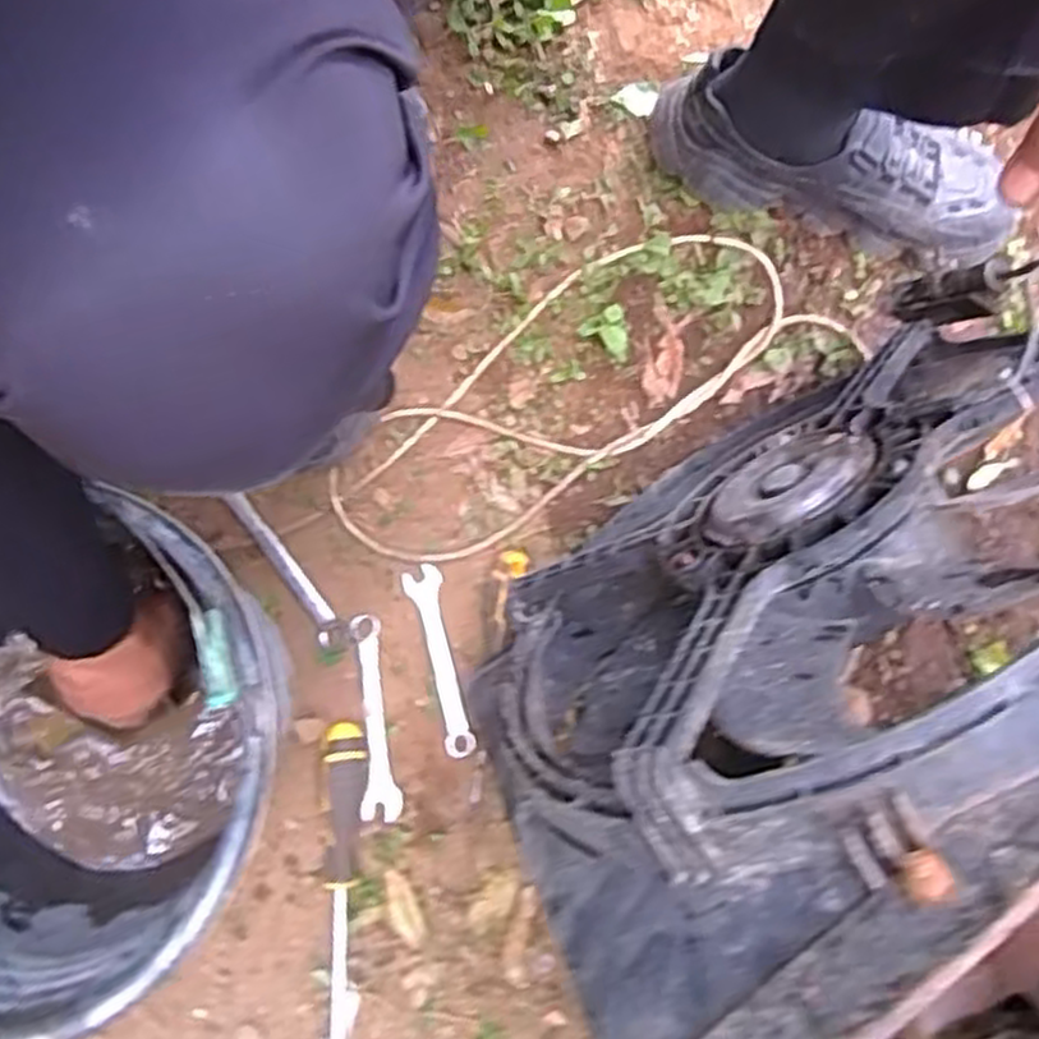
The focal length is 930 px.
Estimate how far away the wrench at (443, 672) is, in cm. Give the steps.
Edges: (418, 565), (469, 757)
Real size parallel to the image plane: about 15.2 cm
Size in pixels = sqrt((469 - 418)^2 + (757 - 565)^2) = 199 px
Distance from the camera = focal length * real size / size in pixels = 930 * 15.2 / 199 = 71.0 cm
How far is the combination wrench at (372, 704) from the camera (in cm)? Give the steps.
Edges: (370, 615), (383, 824)
Real size parallel to the image plane: about 15.8 cm
Size in pixels = sqrt((383 - 370)^2 + (824 - 615)^2) = 209 px
Distance from the camera = focal length * real size / size in pixels = 930 * 15.8 / 209 = 70.3 cm
